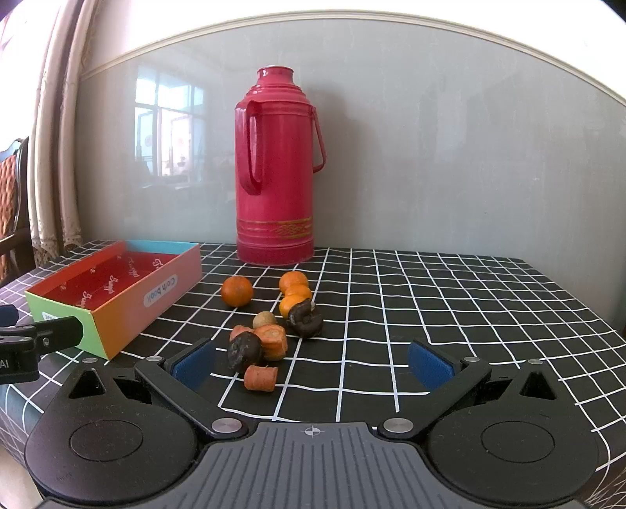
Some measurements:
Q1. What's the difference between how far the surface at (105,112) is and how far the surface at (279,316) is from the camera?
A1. about 24.4 cm

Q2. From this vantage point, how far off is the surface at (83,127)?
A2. about 59.7 cm

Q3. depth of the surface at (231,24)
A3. about 48.1 cm

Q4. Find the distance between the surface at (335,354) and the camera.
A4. about 26.9 cm

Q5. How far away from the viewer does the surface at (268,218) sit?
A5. about 47.2 cm

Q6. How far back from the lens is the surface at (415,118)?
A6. about 51.3 cm

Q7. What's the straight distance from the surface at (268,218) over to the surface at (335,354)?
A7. about 27.7 cm

